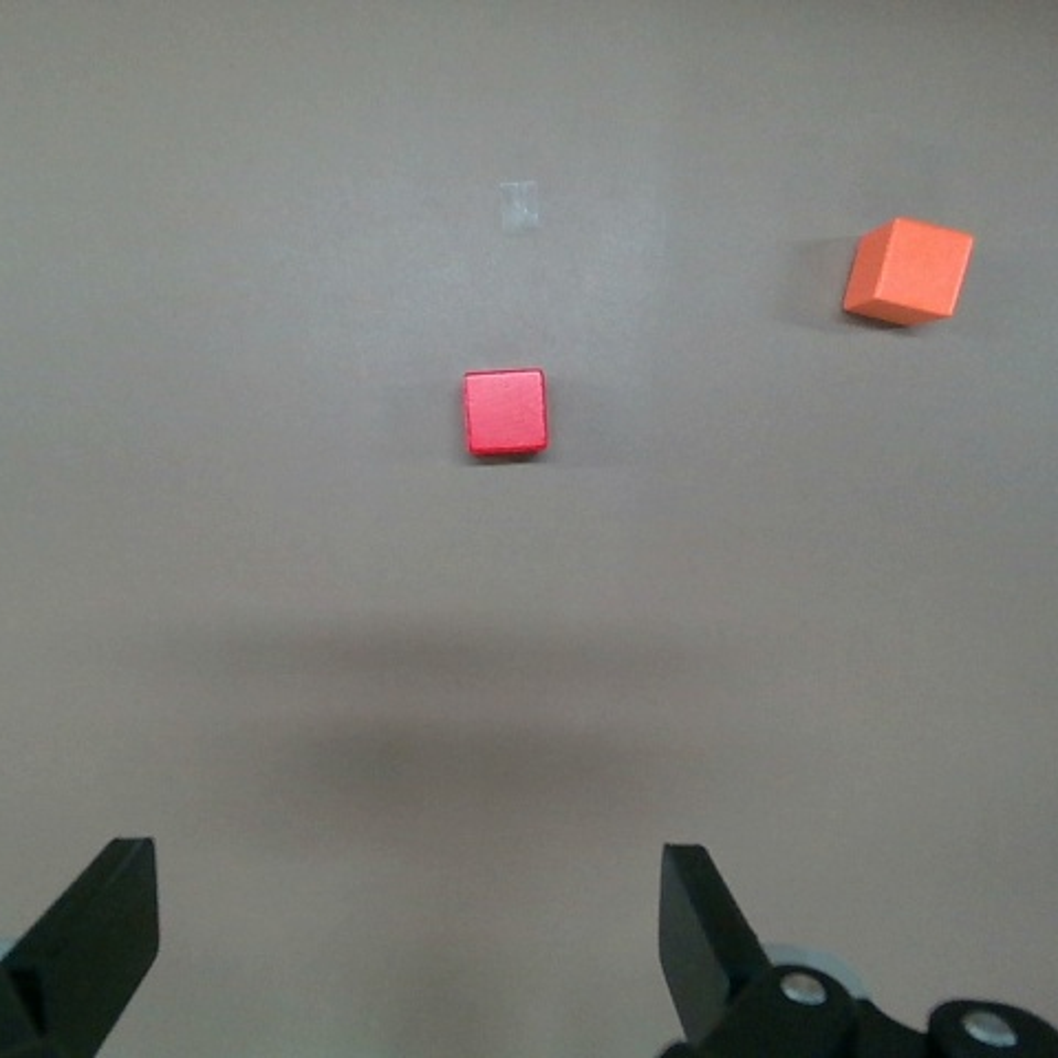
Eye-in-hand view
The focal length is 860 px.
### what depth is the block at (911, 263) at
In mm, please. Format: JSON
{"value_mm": 510}

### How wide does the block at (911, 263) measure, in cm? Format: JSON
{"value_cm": 6.1}

